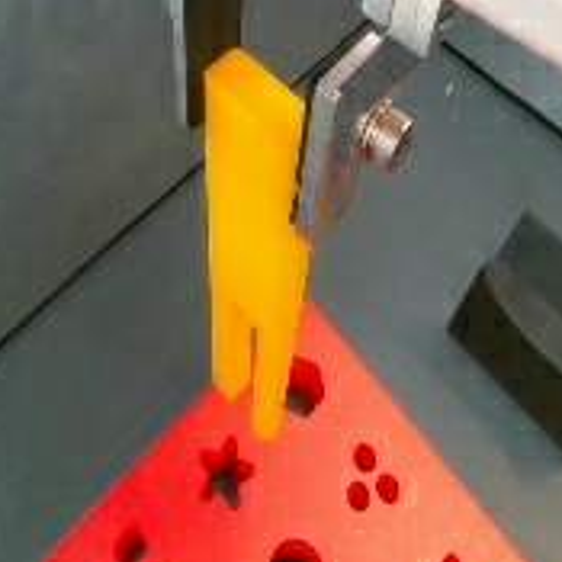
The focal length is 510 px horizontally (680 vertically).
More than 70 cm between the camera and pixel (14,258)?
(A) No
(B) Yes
(A)
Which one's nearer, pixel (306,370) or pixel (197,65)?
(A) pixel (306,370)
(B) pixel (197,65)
(B)
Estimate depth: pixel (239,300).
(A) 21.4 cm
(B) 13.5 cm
(A)
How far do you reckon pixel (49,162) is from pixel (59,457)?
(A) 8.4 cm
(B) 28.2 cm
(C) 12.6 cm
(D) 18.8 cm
(D)
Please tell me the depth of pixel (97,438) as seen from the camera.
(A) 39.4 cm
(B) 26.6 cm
(A)
